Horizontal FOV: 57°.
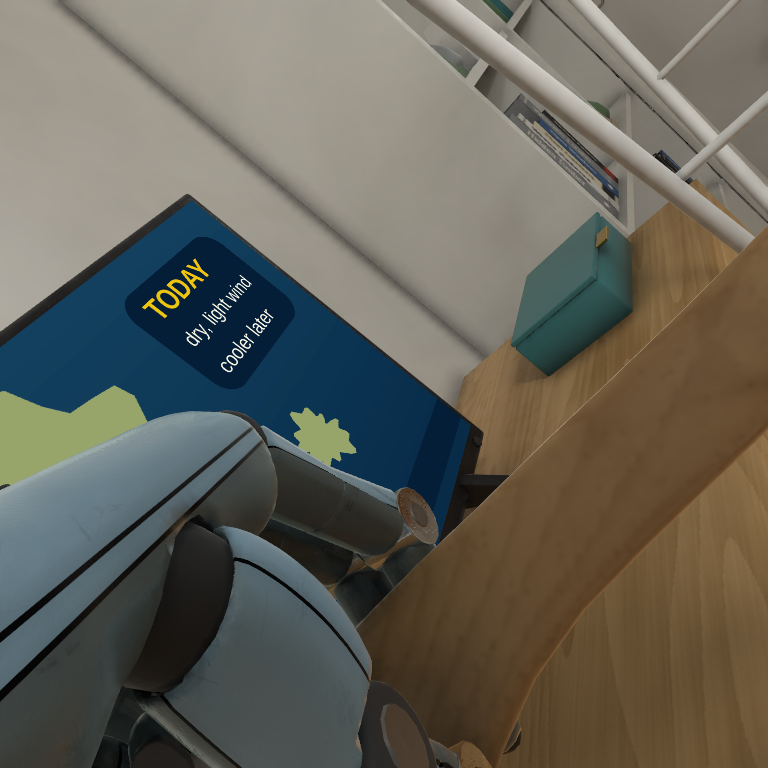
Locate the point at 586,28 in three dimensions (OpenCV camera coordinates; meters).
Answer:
(0.542, -0.952, 1.904)

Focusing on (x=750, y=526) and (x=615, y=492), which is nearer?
(x=615, y=492)

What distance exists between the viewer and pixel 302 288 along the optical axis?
798 millimetres

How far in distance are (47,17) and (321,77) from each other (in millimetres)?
439

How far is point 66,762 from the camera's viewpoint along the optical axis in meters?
0.067

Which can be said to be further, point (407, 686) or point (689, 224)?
point (689, 224)

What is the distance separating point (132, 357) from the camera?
0.600 m

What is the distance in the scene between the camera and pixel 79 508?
90 millimetres

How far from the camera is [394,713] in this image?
123 millimetres

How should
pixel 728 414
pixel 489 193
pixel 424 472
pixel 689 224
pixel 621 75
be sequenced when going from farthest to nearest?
pixel 621 75 → pixel 489 193 → pixel 689 224 → pixel 424 472 → pixel 728 414

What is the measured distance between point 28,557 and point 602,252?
89.9 cm

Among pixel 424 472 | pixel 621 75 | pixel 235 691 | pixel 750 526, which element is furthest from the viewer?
pixel 621 75

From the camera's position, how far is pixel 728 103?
101.40 inches

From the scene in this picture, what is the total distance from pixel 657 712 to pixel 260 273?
1.807ft

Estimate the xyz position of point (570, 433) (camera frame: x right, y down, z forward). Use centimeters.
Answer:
(4.4, 1.2, 16.6)

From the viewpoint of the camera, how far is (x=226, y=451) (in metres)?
0.131

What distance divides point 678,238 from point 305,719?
0.885 meters

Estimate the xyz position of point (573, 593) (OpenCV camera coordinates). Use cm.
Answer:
(4.2, 4.7, 15.9)

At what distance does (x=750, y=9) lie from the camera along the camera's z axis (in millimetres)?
2400

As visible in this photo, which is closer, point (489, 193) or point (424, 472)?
point (424, 472)

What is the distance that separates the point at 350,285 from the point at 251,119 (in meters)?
0.320

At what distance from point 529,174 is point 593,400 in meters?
1.019

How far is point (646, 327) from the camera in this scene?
0.787 m
